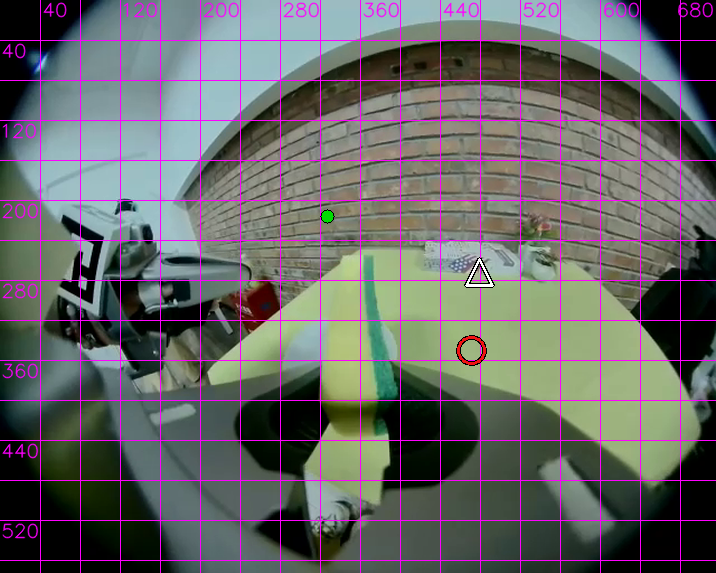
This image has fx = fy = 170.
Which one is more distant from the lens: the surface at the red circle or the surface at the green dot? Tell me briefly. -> The surface at the green dot, by depth.
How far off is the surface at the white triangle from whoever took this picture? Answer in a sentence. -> It's roughly 36.0 centimetres from the lens.
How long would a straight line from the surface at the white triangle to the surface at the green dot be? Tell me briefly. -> Around 57.5 centimetres.
